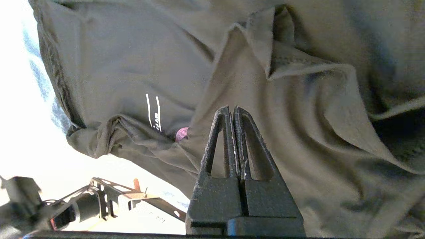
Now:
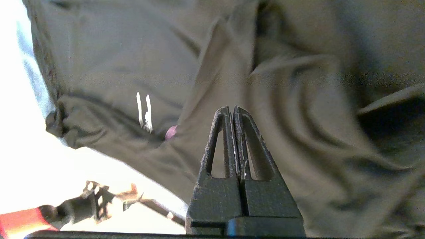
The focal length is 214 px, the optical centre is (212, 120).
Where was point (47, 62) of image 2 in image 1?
[54, 63]
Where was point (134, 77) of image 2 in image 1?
[144, 79]
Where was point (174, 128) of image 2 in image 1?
[184, 129]
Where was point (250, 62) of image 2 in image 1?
[266, 67]
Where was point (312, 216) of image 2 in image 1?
[324, 216]
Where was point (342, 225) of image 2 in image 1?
[355, 225]
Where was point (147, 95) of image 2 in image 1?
[156, 97]
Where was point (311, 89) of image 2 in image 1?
[326, 94]
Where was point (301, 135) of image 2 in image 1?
[315, 139]
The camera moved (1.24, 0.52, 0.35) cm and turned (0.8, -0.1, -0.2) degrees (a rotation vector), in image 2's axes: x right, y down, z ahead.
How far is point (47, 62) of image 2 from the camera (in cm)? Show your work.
Same point in image 1: (54, 63)
Lens distortion: small
With the camera's turn undone = (54, 63) rotated by (-0.8, 0.1, 0.2) degrees = (55, 66)
Disparity in x = 55 - 47 = 8 px, too small to triangulate
Depth ~ 42.7 cm
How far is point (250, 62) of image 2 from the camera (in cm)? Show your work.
Same point in image 1: (266, 67)
Lens distortion: small
With the camera's turn undone = (266, 67) rotated by (-0.8, 0.1, 0.2) degrees = (266, 70)
Disparity in x = 266 - 250 = 16 px
Pixels from centre = 266 - 212 = 54 px
Depth = (focal length * move right - pixels from centre * move ahead) / disparity = (214 * 1.24 - 54 * 0.35) / 16 = (265.36 - 18.9) / 16 = 246.46 / 16 = 15.4 cm
